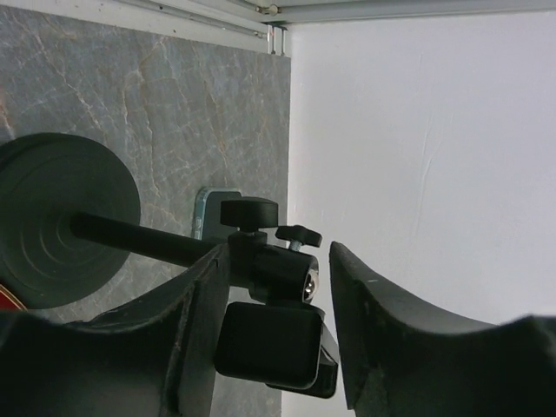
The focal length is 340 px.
hey which is further back, pixel [320, 158] or pixel [354, 14] Pixel [320, 158].
hey which is further back, pixel [522, 226] or pixel [80, 145] Pixel [522, 226].
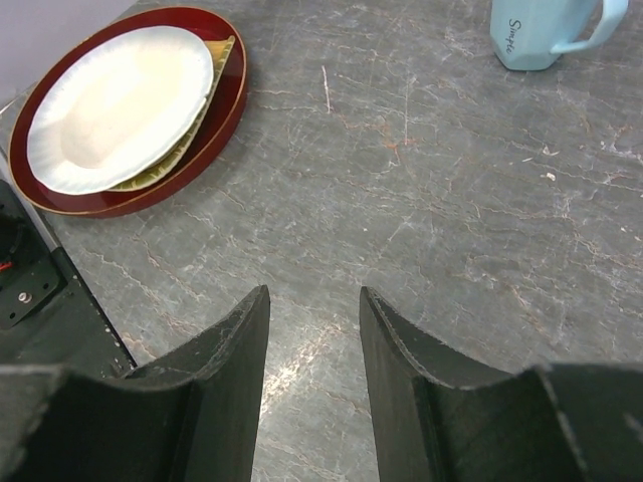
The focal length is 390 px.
hey which is further back, pixel [361, 216] or pixel [528, 263] Pixel [361, 216].
hey which is further back, pixel [286, 82] or pixel [568, 121] Pixel [286, 82].
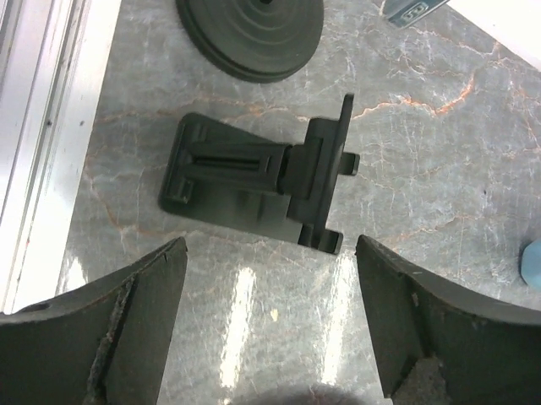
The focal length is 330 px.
hey which is further back, pixel [237, 239] or pixel [371, 149] Pixel [371, 149].
hey which is further back, pixel [435, 21] or pixel [178, 252] Pixel [435, 21].
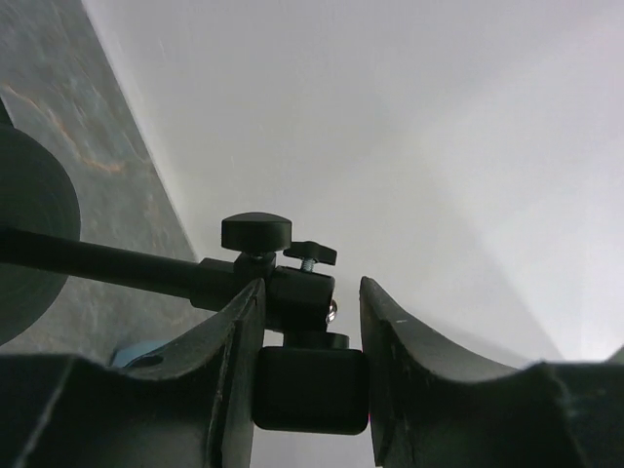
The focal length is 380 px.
hey which is further back, pixel [111, 175] or pixel [497, 243] Pixel [497, 243].
hey which is further back, pixel [524, 304] or pixel [121, 274] Pixel [524, 304].
